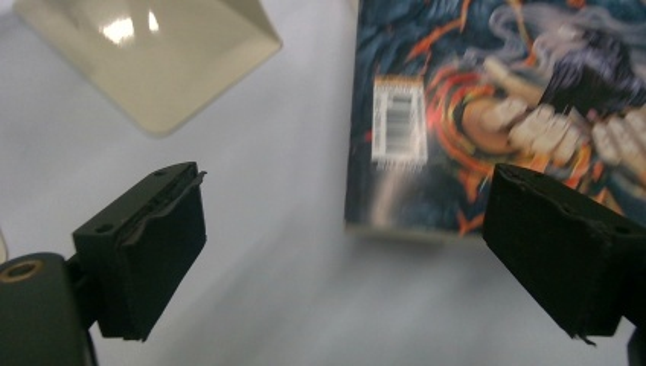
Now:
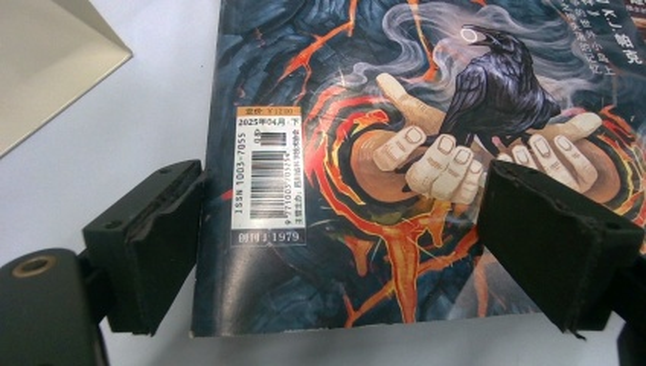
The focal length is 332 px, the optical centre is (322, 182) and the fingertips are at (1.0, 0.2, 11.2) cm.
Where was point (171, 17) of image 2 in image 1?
[310, 20]
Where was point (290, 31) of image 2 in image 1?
[413, 25]
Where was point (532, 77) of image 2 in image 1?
[629, 67]
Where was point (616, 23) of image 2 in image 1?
out of view
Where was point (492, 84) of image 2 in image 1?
[588, 71]
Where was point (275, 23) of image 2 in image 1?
[402, 19]
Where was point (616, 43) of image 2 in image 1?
out of view
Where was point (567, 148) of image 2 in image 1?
out of view
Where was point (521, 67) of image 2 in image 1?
[618, 59]
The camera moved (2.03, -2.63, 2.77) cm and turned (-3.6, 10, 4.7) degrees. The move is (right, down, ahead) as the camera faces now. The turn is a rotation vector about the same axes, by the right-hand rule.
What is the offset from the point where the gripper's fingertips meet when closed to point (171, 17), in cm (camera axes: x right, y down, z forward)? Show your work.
In image 1: (310, 20)
Lens distortion: small
Without the rotation = (310, 20) rotated by (3.6, -10, -4.7) degrees = (234, -7)
Shift in x = 234 − 171 = 63 px
Pixels from centre = 234 − 322 = -88 px
Depth = (focal length × move right − pixels from centre × move ahead) / shift = (332 × 2.03 − (-88) × 2.77) / 63 = (673.96 − (-243.76)) / 63 = 917.72 / 63 = 14.6 cm
Right of the camera ≈ -6.7 cm
Down from the camera ≈ -7.4 cm
From the fingertips = (right, down, depth) − fingertips = (-6.7, -7.4, 14.6) − (1.0, 0.2, 11.2) = (-7.7, -7.6, 3.4) cm
Between the fingers? no
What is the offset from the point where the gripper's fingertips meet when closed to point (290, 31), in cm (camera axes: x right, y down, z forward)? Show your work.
In image 1: (413, 25)
Lens distortion: small
Without the rotation = (413, 25) rotated by (3.6, -10, -4.7) degrees = (341, -1)
Shift in x = 341 − 290 = 51 px
Pixels from centre = 341 − 322 = 19 px
Depth = (focal length × move right − pixels from centre × move ahead) / shift = (332 × 2.03 − 19 × 2.77) / 51 = (673.96 − 52.63) / 51 = 621.33 / 51 = 12.2 cm
Right of the camera = (x − centre x) × depth / focal length = (290 − 322) × 12.2 / 332 = -1.2 cm
Down from the camera = (y − centre y) × depth / focal length = (31 − 182) × 12.2 / 332 = -5.5 cm
From the fingertips = (right, down, depth) − fingertips = (-1.2, -5.5, 12.2) − (1.0, 0.2, 11.2) = (-2.2, -5.7, 1.0) cm
Between the fingers? no
